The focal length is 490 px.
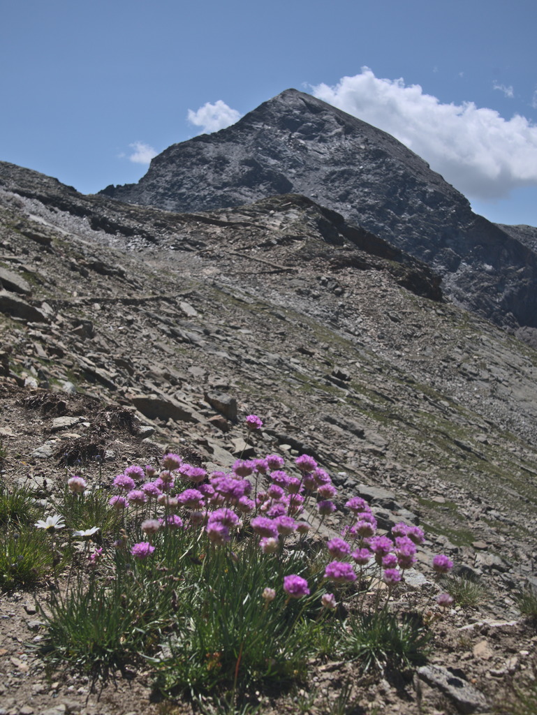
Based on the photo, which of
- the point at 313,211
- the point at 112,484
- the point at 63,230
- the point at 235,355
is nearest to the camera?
the point at 112,484

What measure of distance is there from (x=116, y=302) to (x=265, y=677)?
56.8 ft

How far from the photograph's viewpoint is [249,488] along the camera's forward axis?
3.90m

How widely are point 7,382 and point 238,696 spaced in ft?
21.5

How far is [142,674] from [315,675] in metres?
1.17

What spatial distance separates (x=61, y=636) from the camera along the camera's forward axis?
3.18 m

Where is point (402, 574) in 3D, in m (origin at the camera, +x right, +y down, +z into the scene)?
(1.24, 2.00, 4.48)

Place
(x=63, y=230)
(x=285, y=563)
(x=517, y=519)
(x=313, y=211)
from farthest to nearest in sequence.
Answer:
(x=313, y=211)
(x=63, y=230)
(x=517, y=519)
(x=285, y=563)

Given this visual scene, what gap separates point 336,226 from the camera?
47531mm

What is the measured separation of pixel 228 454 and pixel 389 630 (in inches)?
263

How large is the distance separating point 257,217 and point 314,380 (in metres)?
28.2

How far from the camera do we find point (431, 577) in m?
7.52

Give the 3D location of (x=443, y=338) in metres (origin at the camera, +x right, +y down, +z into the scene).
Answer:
(11.68, -1.24, 32.56)

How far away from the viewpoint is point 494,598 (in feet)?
27.8

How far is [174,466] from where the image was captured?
160 inches

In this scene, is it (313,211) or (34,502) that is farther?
(313,211)

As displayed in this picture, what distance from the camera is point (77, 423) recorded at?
7195 mm

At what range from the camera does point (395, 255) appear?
47156 mm

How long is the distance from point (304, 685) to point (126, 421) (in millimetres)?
5445

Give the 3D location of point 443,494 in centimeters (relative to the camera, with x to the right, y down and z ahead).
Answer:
(488, 381, 1360)

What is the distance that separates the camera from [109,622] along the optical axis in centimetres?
318

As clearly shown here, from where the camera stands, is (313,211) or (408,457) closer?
(408,457)

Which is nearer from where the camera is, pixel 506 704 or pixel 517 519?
pixel 506 704
